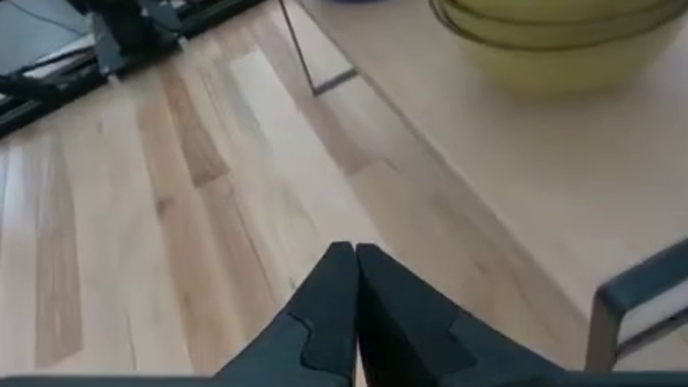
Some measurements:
(1) Which is closer to where the photo was taken from, the spot at pixel (247, 242) or the spot at pixel (468, 131)?
[A] the spot at pixel (247, 242)
[B] the spot at pixel (468, 131)
Solution: [B]
(2) The spot at pixel (581, 68) from the spot at pixel (343, 10), distance?
[A] 29cm
[B] 41cm
[C] 60cm
[D] 20cm
Solution: [D]
(3) What's the front-to-back distance from the spot at pixel (647, 174) to the spot at pixel (343, 10), relative to the camera?
[A] 7cm
[B] 15cm
Solution: [B]
